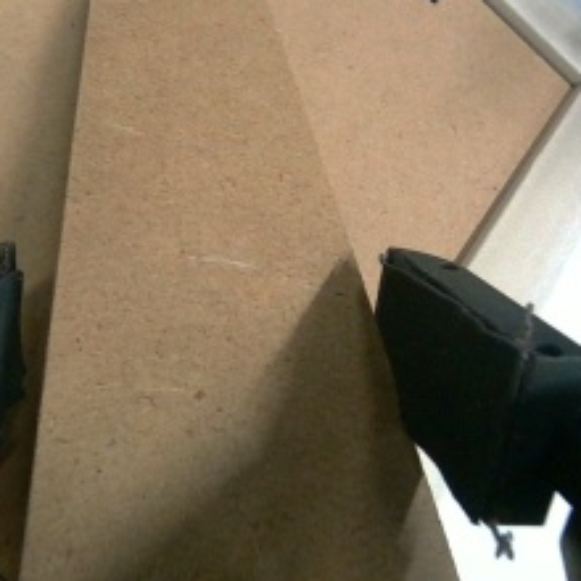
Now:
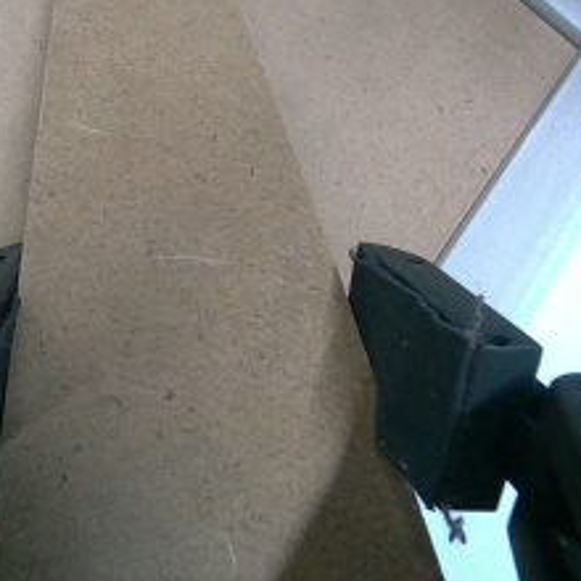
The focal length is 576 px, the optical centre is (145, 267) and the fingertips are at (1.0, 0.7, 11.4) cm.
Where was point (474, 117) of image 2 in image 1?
[484, 138]
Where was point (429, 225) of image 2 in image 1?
[446, 235]
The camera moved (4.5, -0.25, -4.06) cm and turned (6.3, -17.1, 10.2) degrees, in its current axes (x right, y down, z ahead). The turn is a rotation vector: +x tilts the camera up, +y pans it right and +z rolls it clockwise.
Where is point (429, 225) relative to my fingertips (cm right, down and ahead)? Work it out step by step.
Same point in image 1: (446, 235)
Lens distortion: small
Corrected for the turn = (446, 235) rotated by (-6.3, 17.1, -10.2) degrees = (703, 215)
Shift in x = 703 - 429 = 274 px
Pixels from centre = 703 - 145 = 558 px
Depth = (focal length * move right - pixels from centre * move ahead) / shift = (576 * 4.5 - 558 * (-4.06)) / 274 = (2592 - (-2265.48)) / 274 = 4857.48 / 274 = 17.7 cm
Right of the camera = (x - centre x) * depth / focal length = (429 - 145) * 17.7 / 576 = 8.7 cm
Down from the camera = (y - centre y) * depth / focal length = (225 - 267) * 17.7 / 576 = -1.3 cm
Offset = (right, down, depth) - fingertips = (8.7, -1.3, 17.7) - (1.0, 0.7, 11.4) = (7.7, -2.0, 6.3) cm
Between the fingers? no
